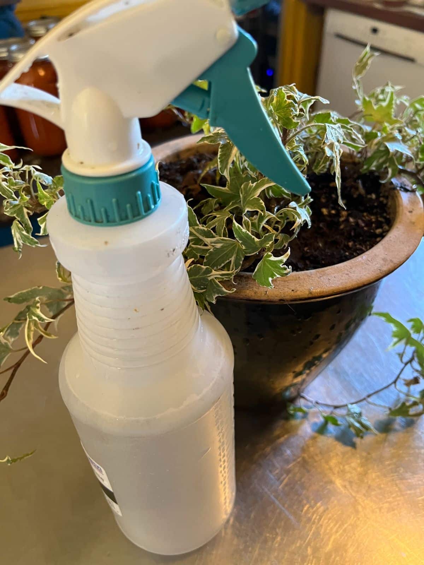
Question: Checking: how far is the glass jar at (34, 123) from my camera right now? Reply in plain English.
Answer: The glass jar at (34, 123) has a depth from the camera of 913 mm.

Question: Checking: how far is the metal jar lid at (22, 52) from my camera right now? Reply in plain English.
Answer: The metal jar lid at (22, 52) has a depth from the camera of 841 mm.

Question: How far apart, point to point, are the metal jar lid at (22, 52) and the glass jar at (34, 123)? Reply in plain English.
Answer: The distance from the metal jar lid at (22, 52) to the glass jar at (34, 123) is 103 mm.

